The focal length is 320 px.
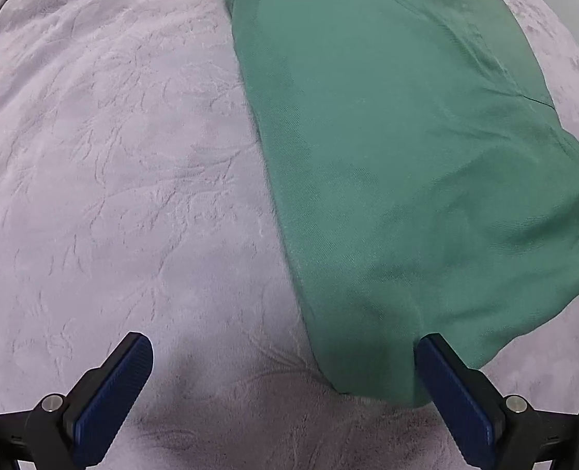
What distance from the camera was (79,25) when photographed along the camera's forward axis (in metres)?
0.203

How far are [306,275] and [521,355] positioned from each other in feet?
0.518

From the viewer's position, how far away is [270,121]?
0.163 m

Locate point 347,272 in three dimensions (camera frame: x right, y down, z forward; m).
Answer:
(0.025, 0.016, 0.137)

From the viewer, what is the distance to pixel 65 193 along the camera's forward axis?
0.174m

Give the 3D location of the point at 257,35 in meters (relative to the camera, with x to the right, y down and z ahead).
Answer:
(-0.018, -0.120, 0.167)

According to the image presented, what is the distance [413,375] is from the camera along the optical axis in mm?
125

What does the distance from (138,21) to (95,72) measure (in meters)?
0.060

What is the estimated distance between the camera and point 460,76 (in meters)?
0.165

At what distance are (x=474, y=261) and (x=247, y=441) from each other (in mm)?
145

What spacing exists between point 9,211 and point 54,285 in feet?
0.262

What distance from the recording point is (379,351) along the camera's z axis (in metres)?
0.131

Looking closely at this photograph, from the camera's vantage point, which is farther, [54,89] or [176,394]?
[54,89]

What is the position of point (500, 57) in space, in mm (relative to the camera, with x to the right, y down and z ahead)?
(163, -137, 180)

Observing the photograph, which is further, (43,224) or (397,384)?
(43,224)

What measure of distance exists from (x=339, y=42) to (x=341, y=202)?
3.75 inches

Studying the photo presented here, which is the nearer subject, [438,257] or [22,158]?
[438,257]

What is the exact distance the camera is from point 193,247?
0.169m

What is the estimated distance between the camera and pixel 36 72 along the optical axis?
19.6cm

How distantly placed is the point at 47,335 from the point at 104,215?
84 millimetres

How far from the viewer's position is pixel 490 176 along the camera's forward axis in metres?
0.149
